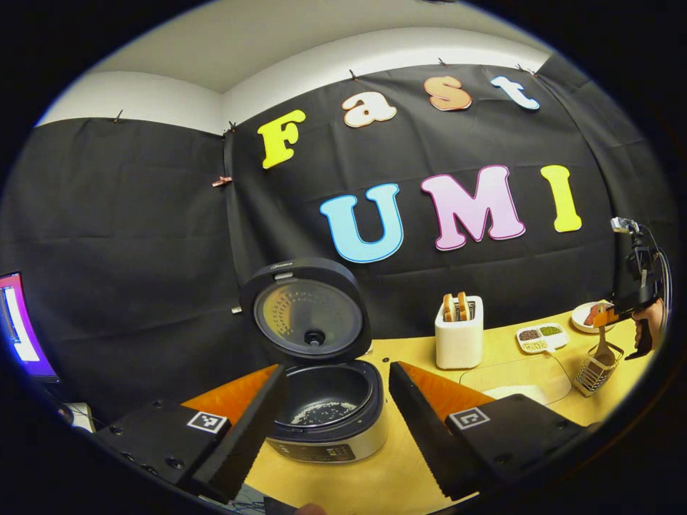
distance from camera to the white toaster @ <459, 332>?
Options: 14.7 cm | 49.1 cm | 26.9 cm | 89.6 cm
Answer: 49.1 cm
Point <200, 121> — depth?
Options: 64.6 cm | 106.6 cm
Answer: 106.6 cm
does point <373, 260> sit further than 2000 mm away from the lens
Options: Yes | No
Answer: No
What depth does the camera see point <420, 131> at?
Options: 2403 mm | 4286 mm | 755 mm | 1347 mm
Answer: 755 mm
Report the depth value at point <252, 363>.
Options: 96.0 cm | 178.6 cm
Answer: 96.0 cm
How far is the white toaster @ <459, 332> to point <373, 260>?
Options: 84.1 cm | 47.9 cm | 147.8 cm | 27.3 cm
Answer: 47.9 cm
